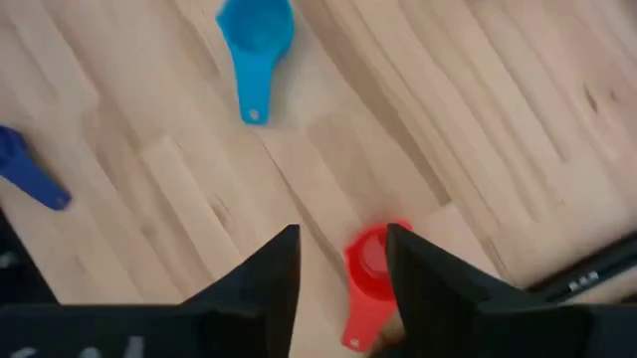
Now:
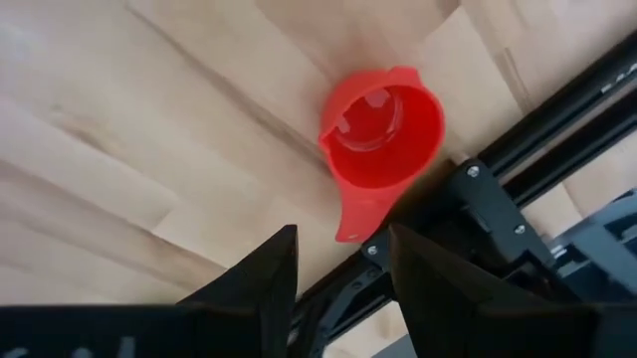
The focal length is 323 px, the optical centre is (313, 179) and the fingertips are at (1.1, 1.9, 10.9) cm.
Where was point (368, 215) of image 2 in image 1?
[367, 323]
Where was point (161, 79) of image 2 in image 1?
[270, 195]
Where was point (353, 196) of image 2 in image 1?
[358, 299]
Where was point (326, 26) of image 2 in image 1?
[368, 194]
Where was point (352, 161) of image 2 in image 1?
[363, 276]
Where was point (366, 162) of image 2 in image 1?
[373, 281]
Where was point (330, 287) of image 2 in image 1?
out of view
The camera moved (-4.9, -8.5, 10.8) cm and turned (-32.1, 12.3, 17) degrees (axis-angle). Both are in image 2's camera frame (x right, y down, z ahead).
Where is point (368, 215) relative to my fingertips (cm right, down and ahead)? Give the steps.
Same point in image 1: (367, 323)
Lens distortion: small
With the camera's turn undone = (367, 323) rotated by (32.1, -12.3, -17) degrees = (305, 124)
Disparity in y = 124 − 215 = -91 px
Pixels from centre = 124 − 179 = -55 px
Depth = (focal length × move down − pixels from centre × move ahead) / disparity = (323 × (-8.5) − (-55) × 10.8) / (-91) = (-2745.5 − (-594)) / (-91) = -2151.5 / (-91) = 23.6 cm
Right of the camera = (x − centre x) × depth / focal length = (368 − 313) × 23.6 / 323 = 4.0 cm
Down from the camera = (y − centre y) × depth / focal length = (215 − 179) × 23.6 / 323 = 2.6 cm
Offset = (right, down, depth) − fingertips = (4.0, 2.6, 23.6) − (1.1, 1.9, 10.9) = (2.9, 0.7, 12.7) cm
If I closed now, would that point be between the fingertips? no
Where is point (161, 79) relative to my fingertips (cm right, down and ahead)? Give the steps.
Same point in image 1: (270, 195)
Lens distortion: small
With the camera's turn undone = (270, 195) rotated by (32.1, -12.3, -17) degrees = (162, 23)
Disparity in y = 23 − 79 = -56 px
Pixels from centre = 23 − 179 = -156 px
Depth = (focal length × move down − pixels from centre × move ahead) / disparity = (323 × (-8.5) − (-156) × 10.8) / (-56) = (-2745.5 − (-1684.8)) / (-56) = -1060.7 / (-56) = 18.9 cm
Right of the camera = (x − centre x) × depth / focal length = (161 − 313) × 18.9 / 323 = -8.9 cm
Down from the camera = (y − centre y) × depth / focal length = (79 − 179) × 18.9 / 323 = -5.9 cm
Offset = (right, down, depth) − fingertips = (-8.9, -5.9, 18.9) − (1.1, 1.9, 10.9) = (-10.0, -7.8, 8.0) cm
If I closed now, would that point be between the fingertips? no
